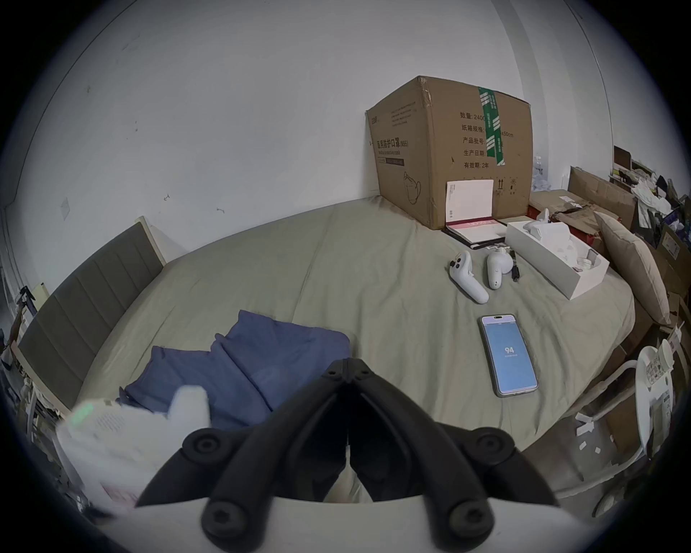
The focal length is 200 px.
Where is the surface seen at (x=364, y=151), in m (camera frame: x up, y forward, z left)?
(0.700, 0.995, -0.103)

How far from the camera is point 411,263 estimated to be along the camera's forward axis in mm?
488

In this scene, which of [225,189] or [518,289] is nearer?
[518,289]

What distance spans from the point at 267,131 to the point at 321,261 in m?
0.842

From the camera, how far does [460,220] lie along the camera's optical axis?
0.617 meters

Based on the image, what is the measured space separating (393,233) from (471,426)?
572 mm

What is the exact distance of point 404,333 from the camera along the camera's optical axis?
325 mm

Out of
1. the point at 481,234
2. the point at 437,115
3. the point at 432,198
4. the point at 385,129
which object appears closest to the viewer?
the point at 437,115

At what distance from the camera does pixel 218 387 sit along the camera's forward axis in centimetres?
27.8

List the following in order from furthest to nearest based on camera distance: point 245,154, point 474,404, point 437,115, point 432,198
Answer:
point 245,154
point 432,198
point 437,115
point 474,404

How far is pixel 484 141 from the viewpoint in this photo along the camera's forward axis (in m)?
0.471

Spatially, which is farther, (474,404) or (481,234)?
(481,234)

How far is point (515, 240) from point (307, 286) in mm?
583

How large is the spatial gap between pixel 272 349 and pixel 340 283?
8.42 inches

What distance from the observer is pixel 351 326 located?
36.1 cm

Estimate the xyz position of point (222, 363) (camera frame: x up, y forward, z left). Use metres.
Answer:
(-0.163, 0.317, 0.231)

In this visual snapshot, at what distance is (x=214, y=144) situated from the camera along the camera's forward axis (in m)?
0.808

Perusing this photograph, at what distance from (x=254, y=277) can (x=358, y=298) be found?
34.3cm

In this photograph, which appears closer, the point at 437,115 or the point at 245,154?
the point at 437,115

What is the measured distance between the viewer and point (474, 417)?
18.6 cm

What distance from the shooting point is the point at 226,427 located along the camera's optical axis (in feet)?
0.679

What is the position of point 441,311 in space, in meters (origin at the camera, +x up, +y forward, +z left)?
(-0.063, 0.346, -0.175)

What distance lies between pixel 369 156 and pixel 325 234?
624 millimetres
